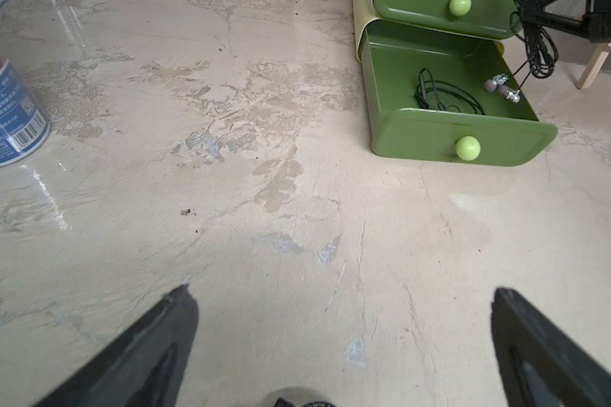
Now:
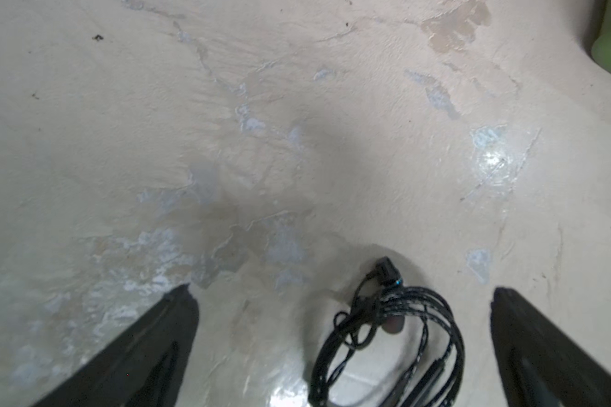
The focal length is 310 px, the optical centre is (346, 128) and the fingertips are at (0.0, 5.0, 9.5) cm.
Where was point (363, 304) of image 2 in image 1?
out of view
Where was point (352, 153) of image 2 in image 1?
[228, 329]
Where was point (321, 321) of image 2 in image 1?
out of view
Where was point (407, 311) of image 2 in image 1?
out of view
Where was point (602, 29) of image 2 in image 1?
[373, 137]
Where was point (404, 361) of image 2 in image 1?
out of view
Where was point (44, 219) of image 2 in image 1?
out of view
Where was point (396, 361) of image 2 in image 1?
out of view
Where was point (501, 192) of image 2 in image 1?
[353, 286]
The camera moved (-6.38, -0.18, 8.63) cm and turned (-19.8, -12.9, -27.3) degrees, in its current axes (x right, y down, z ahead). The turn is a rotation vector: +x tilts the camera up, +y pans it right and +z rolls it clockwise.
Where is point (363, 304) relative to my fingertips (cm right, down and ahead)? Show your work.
In image 1: out of view, so can't triangulate
Depth by eye: about 13.4 cm
Right of the camera: about 0.7 cm
Down from the camera: about 7.2 cm
From the fingertips = (right, down, depth) - fingertips = (0.7, 7.2, 13.4) - (0.0, 5.0, 9.5) = (0.7, 2.2, 3.9) cm
Between the fingers? no
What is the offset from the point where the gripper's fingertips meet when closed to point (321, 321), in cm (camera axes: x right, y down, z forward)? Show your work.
In image 1: out of view, so can't triangulate
Depth by eye: about 14.4 cm
Right of the camera: about -1.2 cm
Down from the camera: about 8.4 cm
From the fingertips = (right, down, depth) - fingertips = (-1.2, 8.4, 14.4) - (0.0, 5.0, 9.5) = (-1.2, 3.4, 4.9) cm
Between the fingers? no
